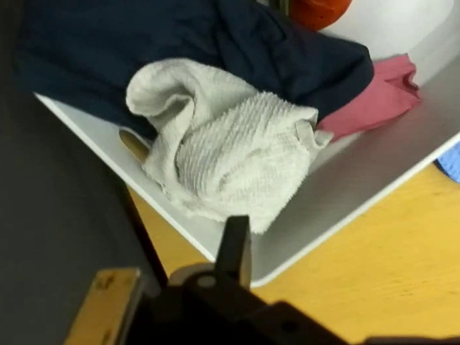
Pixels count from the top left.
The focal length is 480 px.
(1) Which is farther from the spot the photo was taken from, the pink cloth at (x=376, y=98) or the grey-white cloth at (x=232, y=148)?
Solution: pink cloth
(2) Teleop here, how wide is the grey-white cloth at (x=232, y=148) so I can set the jaws, in mm? Just the number.
Solution: 170
(3) How far do you reckon the pink cloth at (x=376, y=98) is from the grey-white cloth at (x=232, y=148), in mm? Just the number.
Solution: 166
